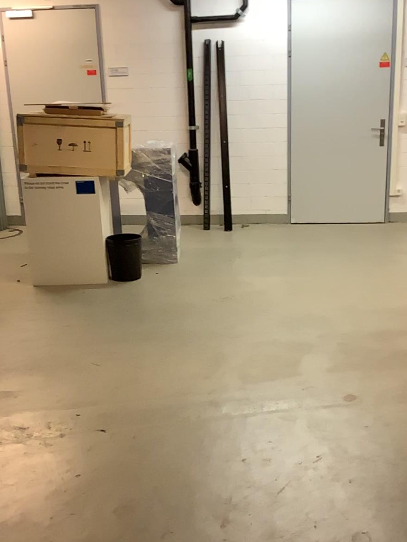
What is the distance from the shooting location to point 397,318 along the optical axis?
4874 millimetres

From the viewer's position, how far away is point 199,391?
3941 mm

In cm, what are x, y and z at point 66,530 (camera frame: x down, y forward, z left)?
(98, 277, 51)

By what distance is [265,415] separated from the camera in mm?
3624

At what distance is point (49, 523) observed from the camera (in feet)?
9.24

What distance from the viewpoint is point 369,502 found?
283cm

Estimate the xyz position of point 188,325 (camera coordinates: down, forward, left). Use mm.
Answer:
(366, 4964, 101)

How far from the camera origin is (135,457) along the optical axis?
3283 millimetres

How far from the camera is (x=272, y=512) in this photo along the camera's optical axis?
9.21ft

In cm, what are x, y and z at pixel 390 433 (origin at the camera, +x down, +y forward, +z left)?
(75, 336, -86)

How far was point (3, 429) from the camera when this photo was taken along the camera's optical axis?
359cm

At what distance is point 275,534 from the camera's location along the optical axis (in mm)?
2672
